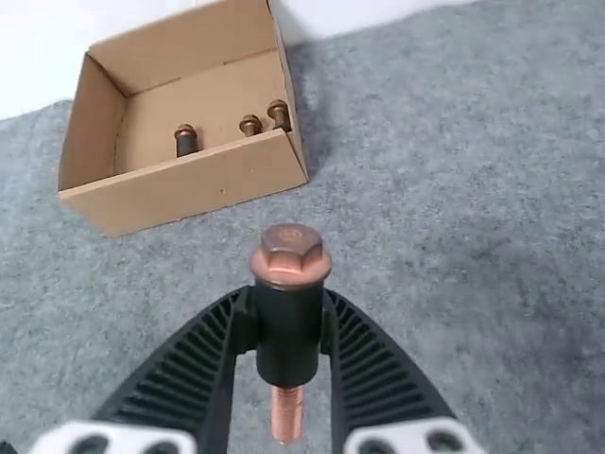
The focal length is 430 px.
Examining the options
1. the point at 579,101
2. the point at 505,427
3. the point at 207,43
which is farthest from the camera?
the point at 207,43

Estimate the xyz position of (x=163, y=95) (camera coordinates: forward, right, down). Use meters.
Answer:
(0.454, -0.157, -0.140)

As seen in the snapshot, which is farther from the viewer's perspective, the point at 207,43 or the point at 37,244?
the point at 207,43

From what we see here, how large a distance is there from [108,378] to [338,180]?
23.1cm

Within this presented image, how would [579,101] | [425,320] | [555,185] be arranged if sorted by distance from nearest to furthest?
[425,320]
[555,185]
[579,101]

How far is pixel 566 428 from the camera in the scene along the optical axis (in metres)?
0.23

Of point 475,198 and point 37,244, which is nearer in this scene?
point 475,198

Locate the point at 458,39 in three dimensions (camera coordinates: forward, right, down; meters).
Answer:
(0.393, 0.134, -0.173)

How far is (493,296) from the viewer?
27.7 cm

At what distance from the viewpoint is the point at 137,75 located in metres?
0.45

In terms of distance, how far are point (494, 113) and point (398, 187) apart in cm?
10.1

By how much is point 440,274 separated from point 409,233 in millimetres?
38

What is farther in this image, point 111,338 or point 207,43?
point 207,43

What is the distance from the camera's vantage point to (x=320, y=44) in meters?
0.44

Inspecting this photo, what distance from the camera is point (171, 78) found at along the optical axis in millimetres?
454

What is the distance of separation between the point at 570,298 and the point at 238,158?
238 mm

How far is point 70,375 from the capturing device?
1.061 ft

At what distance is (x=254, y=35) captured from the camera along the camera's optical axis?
0.43 meters

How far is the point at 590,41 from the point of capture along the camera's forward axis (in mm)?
356

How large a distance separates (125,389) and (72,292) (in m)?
0.32

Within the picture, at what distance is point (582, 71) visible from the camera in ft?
1.13

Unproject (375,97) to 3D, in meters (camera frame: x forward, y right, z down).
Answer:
(0.383, 0.058, -0.116)

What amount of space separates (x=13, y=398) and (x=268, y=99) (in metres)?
0.33
